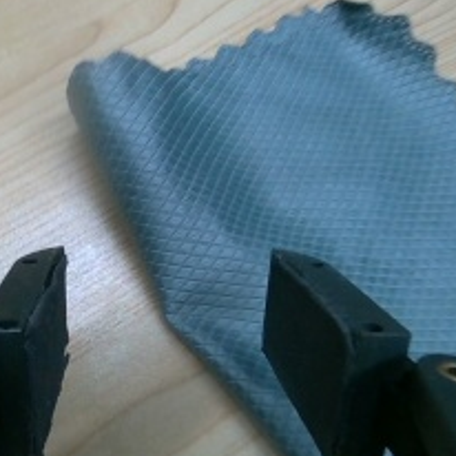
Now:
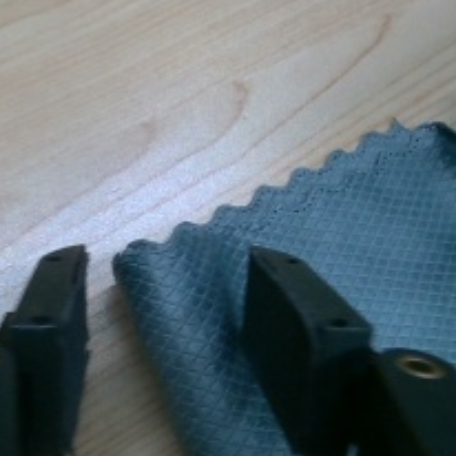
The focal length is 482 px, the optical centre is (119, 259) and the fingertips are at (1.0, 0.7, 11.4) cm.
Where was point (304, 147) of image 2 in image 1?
[230, 30]
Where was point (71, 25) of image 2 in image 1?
out of view
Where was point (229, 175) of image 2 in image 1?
[165, 54]
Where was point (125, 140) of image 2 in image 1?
[77, 34]
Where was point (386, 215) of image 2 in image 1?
[299, 73]
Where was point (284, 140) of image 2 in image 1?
[212, 27]
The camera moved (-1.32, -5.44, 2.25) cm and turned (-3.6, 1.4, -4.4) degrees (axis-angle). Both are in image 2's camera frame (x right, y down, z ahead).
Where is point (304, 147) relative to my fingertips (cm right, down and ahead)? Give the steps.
Match in image 1: (230, 30)
Lens distortion: small
With the camera's turn undone = (230, 30) rotated by (3.6, -1.4, 4.4) degrees = (240, 2)
Disparity in y = 2 - 147 = -145 px
Pixels from centre = 2 - 259 = -257 px
Depth = (focal length * move down - pixels from centre * move ahead) / disparity = (482 * (-5.44) - (-257) * 2.25) / (-145) = (-2622.08 - (-578.25)) / (-145) = -2043.83 / (-145) = 14.1 cm
Right of the camera = (x - centre x) * depth / focal length = (304 - 119) * 14.1 / 482 = 5.4 cm
Down from the camera = (y - centre y) * depth / focal length = (147 - 259) * 14.1 / 482 = -3.3 cm
Offset = (right, down, depth) - fingertips = (5.4, -3.3, 14.1) - (1.0, 0.7, 11.4) = (4.4, -4.0, 2.7) cm
Between the fingers? no
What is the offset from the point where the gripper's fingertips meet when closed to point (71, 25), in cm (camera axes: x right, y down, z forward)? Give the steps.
Match in image 1: out of view, so can't triangulate
Depth by eye ~ 14.8 cm
Right of the camera = (x - centre x) * depth / focal length = (71 - 119) * 14.8 / 482 = -1.5 cm
Down from the camera = (y - centre y) * depth / focal length = (25 - 259) * 14.8 / 482 = -7.2 cm
Offset = (right, down, depth) - fingertips = (-1.5, -7.2, 14.8) - (1.0, 0.7, 11.4) = (-2.5, -7.9, 3.4) cm
Between the fingers? no
